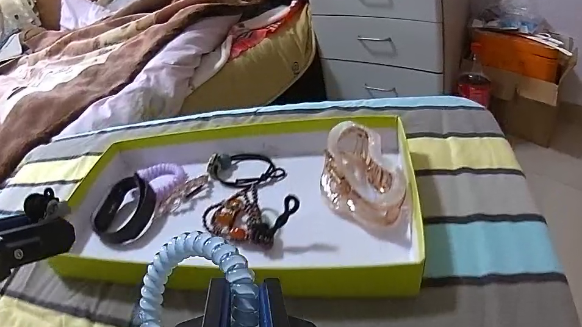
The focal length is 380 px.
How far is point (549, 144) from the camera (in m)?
0.90
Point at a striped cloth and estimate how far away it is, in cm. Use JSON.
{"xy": [492, 324], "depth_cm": 16.8}
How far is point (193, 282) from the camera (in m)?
0.24
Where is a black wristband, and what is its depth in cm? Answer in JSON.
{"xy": [133, 228], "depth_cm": 28.9}
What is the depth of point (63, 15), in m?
1.82
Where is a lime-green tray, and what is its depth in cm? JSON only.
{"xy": [394, 277], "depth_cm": 19.0}
